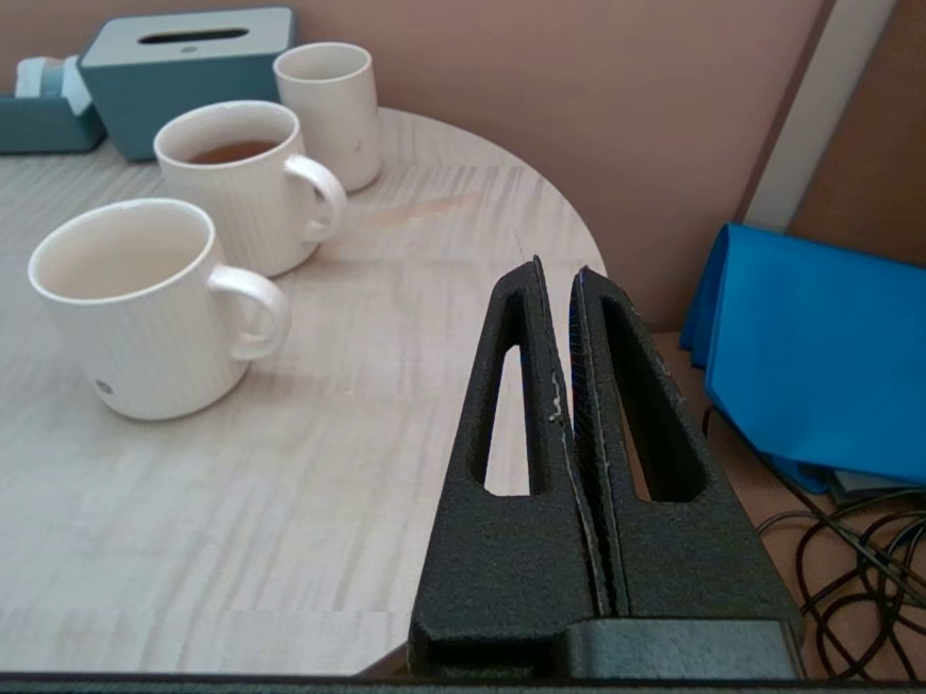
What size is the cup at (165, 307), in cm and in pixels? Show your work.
Real size ≈ 13.1 cm
Edges: (97, 208), (225, 395)
Apparent size = sqrt((225 - 97)^2 + (395 - 208)^2) = 227 px
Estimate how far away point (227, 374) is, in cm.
40.3
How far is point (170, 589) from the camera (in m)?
0.324
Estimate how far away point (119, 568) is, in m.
0.332
